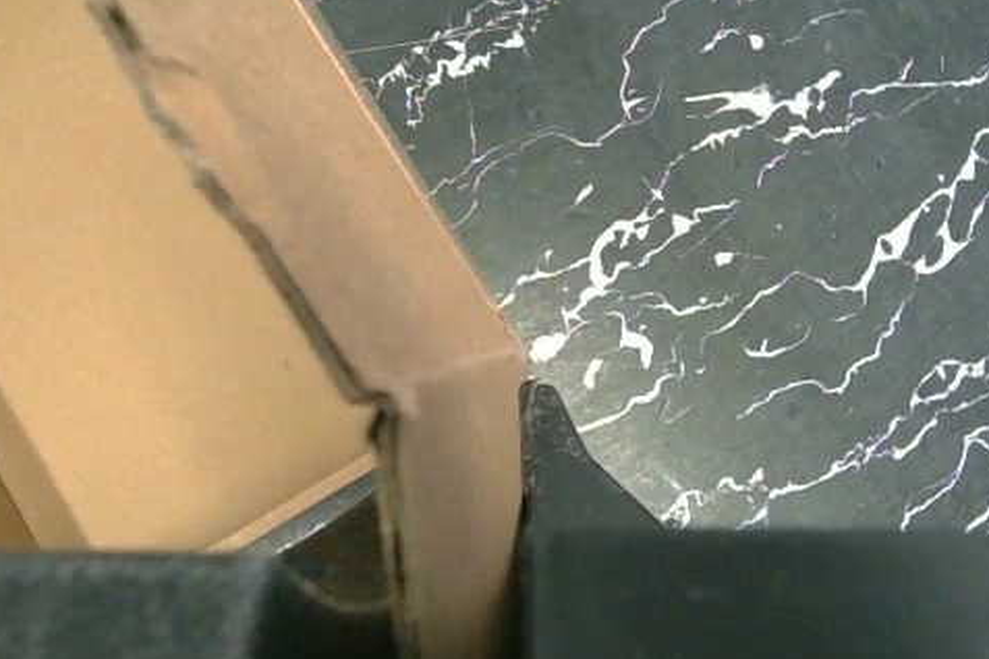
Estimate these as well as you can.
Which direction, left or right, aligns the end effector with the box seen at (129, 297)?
left
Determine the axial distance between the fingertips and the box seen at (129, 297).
13.0 cm
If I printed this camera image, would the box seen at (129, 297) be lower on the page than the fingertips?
no
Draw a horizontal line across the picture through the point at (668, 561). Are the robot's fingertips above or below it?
above
